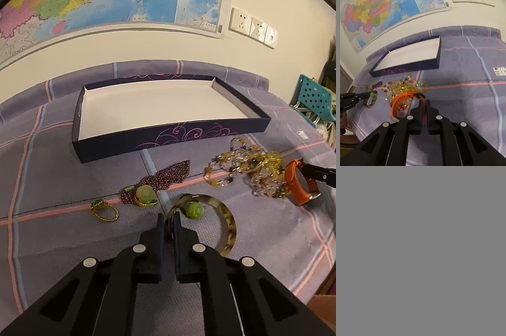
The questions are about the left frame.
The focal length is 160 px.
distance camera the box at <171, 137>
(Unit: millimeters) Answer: 184 millimeters
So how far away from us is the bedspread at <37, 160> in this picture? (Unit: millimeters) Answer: 156 millimeters
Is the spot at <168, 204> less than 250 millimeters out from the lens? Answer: Yep
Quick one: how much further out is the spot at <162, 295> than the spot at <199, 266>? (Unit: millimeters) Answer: 21 millimeters
